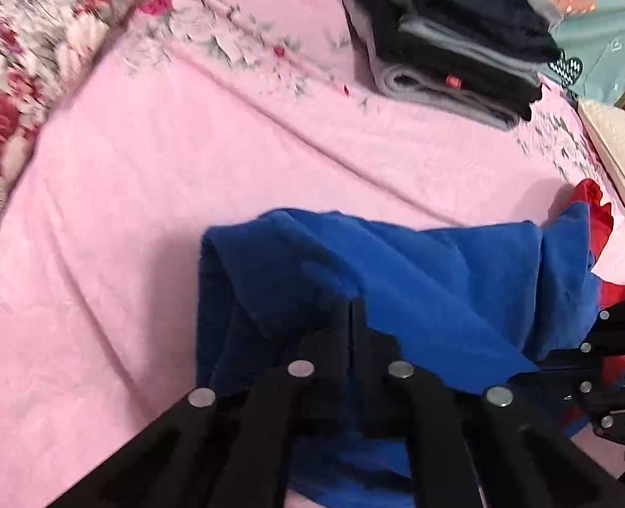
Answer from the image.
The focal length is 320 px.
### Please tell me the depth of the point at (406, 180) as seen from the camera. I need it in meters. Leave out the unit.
0.275

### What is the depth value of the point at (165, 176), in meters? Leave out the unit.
0.213

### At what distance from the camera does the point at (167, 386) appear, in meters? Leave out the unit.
0.156

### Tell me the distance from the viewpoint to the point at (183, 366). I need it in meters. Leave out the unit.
0.165

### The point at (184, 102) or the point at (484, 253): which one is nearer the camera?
point at (484, 253)

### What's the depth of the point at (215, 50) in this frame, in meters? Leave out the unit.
0.283

